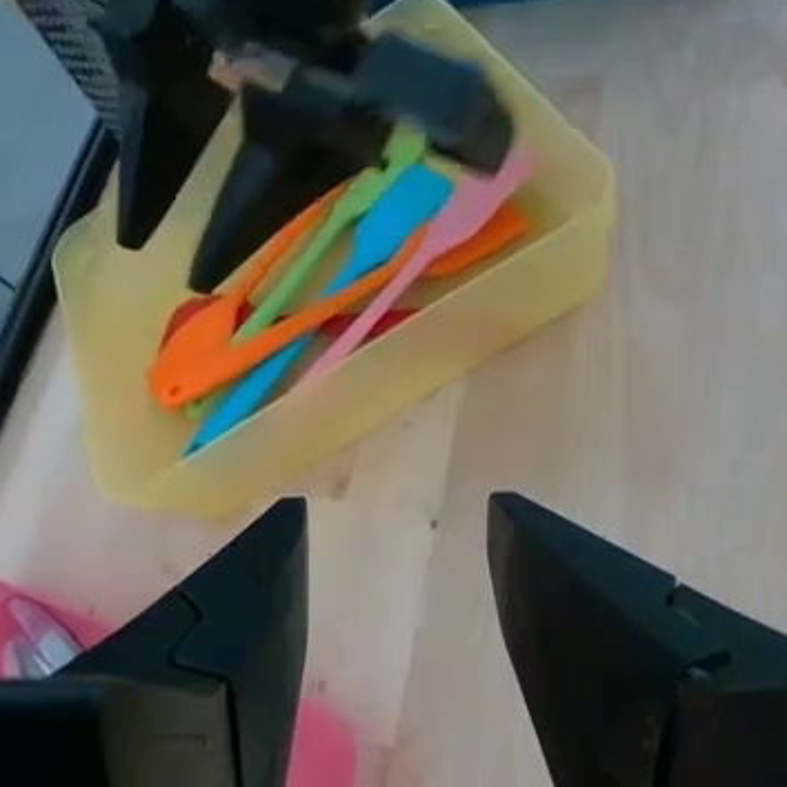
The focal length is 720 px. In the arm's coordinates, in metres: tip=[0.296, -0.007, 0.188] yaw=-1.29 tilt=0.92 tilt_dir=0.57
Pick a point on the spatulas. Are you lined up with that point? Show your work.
Spatulas: at (352, 263)
Where the gripper would land, going straight down: (540, 688)
Gap right in the picture ≈ -0.066 m
Gap up in the picture ≈ 0.216 m
Picture right, in the arm's axes = (cos(yaw), sin(yaw)) = (cos(-1.29), sin(-1.29)) = (0.277, -0.961)
Picture up, in the arm's axes = (-sin(yaw), cos(yaw)) = (0.961, 0.277)
Move = gap right × picture right + gap up × picture up = -0.066 × (0.277, -0.961) + 0.216 × (0.961, 0.277) = (0.189, 0.123) m
New position = tip + move = (0.296, -0.007) + (0.189, 0.123) = (0.485, 0.116) m
Length of the move = √(0.189² + 0.123²) = 0.225 m
Lined up (within 0.02 m)? 0.225 ≥ 0.02, so no
